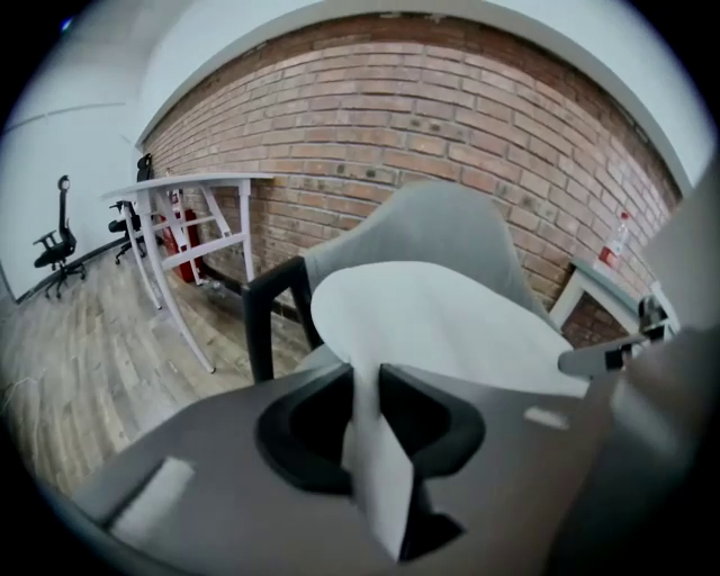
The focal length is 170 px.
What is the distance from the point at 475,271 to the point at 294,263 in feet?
1.221

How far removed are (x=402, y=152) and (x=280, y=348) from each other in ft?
3.218

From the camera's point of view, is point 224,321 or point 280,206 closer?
point 280,206

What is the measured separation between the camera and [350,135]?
45.3cm

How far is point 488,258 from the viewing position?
320 mm

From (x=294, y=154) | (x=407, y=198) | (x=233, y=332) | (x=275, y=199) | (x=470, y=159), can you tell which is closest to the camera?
(x=407, y=198)

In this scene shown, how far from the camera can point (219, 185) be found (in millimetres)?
445

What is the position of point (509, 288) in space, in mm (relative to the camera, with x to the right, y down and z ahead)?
(318, 11, 296)

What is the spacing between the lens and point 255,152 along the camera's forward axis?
568 mm

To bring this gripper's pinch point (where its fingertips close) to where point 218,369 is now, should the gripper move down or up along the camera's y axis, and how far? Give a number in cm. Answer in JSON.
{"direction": "down", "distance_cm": 34.3}

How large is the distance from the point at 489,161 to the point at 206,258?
1.738m

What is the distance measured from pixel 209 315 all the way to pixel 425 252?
1.198m

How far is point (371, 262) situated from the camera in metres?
0.367

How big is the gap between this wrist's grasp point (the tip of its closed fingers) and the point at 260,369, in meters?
0.199

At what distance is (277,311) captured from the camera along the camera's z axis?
3.163 ft

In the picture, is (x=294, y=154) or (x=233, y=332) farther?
(x=233, y=332)

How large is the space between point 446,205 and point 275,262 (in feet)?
2.570

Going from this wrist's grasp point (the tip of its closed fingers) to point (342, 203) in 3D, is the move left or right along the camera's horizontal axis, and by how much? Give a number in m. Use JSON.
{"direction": "left", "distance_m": 0.072}

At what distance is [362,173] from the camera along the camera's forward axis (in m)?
0.501

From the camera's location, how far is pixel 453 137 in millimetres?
366

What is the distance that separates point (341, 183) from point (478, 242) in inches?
18.36

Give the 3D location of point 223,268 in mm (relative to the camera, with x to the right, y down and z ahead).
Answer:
(-980, -107, 1016)

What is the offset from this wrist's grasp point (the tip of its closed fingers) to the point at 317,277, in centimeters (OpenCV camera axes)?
(-8.4, -6.4, 18.6)

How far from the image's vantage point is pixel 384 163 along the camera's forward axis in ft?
1.533

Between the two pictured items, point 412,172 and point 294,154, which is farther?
point 294,154

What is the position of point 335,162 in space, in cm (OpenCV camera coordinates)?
(-8.5, -41.6, 50.8)

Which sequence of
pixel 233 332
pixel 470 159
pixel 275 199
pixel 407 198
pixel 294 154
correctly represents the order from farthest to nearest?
pixel 233 332
pixel 275 199
pixel 294 154
pixel 470 159
pixel 407 198
